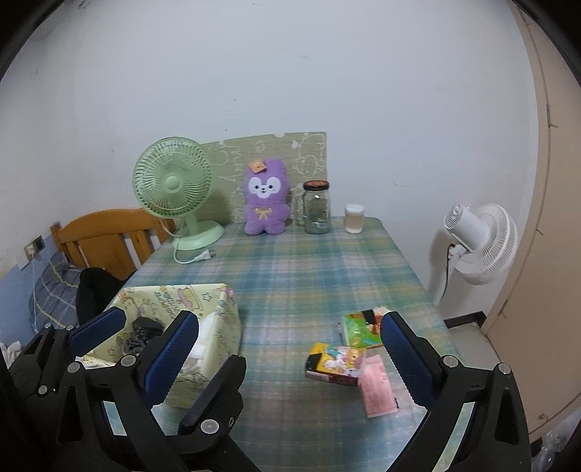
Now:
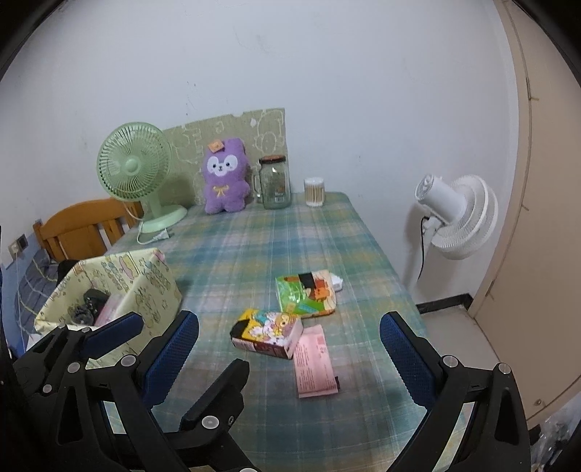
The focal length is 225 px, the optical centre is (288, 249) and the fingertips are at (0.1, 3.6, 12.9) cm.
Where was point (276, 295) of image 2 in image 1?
[340, 328]
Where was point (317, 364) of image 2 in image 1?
[380, 389]
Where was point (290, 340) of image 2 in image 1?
[362, 371]
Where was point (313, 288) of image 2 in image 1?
[374, 323]
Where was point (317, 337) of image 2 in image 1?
[379, 366]
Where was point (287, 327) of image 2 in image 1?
[357, 360]
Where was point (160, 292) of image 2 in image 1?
[231, 328]
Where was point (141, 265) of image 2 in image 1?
[204, 299]
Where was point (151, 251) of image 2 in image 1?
[218, 287]
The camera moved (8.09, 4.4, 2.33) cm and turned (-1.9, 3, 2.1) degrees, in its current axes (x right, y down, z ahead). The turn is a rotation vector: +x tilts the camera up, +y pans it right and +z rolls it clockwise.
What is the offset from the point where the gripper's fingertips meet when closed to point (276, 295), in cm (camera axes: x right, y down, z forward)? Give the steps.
Same point in image 1: (340, 328)
Lens distortion: small
Without the rotation = (340, 328) rotated by (1.9, -3, -2.1) degrees = (330, 317)
Parallax in x = 330 − 276 = 54 px
Pixels from centre = 330 − 288 = 42 px
Depth = (focal length × move right − pixels from centre × move ahead) ÷ parallax = (225 × 8.09 − 42 × 2.33) ÷ 54 = (1820.25 − 97.86) ÷ 54 = 1722.39 ÷ 54 = 31.9 cm
Right of the camera = (x − centre x) × depth ÷ focal length = (276 − 288) × 31.9 ÷ 225 = -1.7 cm
Down from the camera = (y − centre y) × depth ÷ focal length = (295 − 249) × 31.9 ÷ 225 = 6.5 cm
Offset = (right, down, depth) − fingertips = (-1.7, 6.5, 31.9) − (0.1, 3.6, 12.9) = (-1.8, 2.9, 19.0) cm
Is that point where the fingertips would close? no
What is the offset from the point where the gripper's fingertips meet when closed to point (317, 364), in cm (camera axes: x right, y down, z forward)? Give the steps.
Same point in image 1: (380, 389)
Lens distortion: too large to triangulate
Depth ≈ 21.4 cm
Right of the camera ≈ 3.0 cm
Down from the camera ≈ 12.1 cm
Offset = (right, down, depth) − fingertips = (3.0, 12.1, 21.4) − (0.1, 3.6, 12.9) = (2.9, 8.5, 8.5) cm
Is that point where the fingertips would close? no
